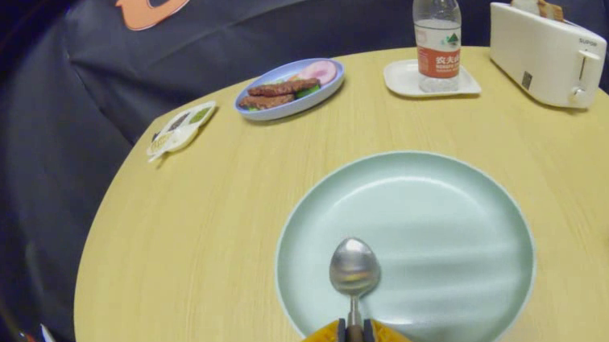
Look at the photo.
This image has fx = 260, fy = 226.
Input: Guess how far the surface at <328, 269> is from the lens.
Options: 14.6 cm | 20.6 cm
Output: 20.6 cm
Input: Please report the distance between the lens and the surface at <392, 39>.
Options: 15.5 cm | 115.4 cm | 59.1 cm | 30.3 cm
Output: 59.1 cm
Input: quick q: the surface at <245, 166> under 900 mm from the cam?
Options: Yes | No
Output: Yes
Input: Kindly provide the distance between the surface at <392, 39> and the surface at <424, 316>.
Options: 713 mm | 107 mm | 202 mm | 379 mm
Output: 713 mm
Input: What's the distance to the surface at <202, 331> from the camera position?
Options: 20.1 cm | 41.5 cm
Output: 20.1 cm
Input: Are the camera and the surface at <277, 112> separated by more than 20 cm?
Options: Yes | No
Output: Yes
